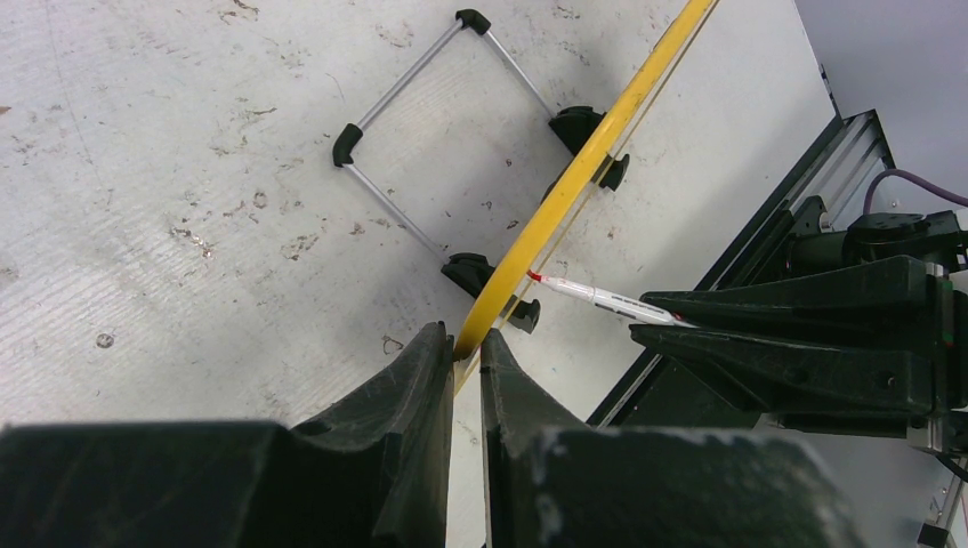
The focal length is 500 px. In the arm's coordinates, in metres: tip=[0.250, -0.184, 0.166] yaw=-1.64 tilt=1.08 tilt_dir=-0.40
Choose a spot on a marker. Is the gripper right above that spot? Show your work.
Marker: pixel (627, 307)
Going straight down, the gripper lands at: (331, 332)
Offset right in the image ≈ 0.131 m
Offset up in the image ≈ 0.015 m
Image right, in the arm's axes = (cos(yaw), sin(yaw)) = (cos(-1.64), sin(-1.64)) = (-0.069, -0.998)
Image up, in the arm's axes = (-sin(yaw), cos(yaw)) = (0.998, -0.069)
Move = offset right * image right + offset up * image up = 0.131 * (-0.069, -0.998) + 0.015 * (0.998, -0.069) = (0.006, -0.132) m
Target = tip + move = (0.250, -0.184) + (0.006, -0.132) = (0.256, -0.316) m
Length of the move = sqrt(0.006^2 + (-0.132)^2) = 0.132 m
Lined up (within 0.02 m)? 0.132 >= 0.02, so no
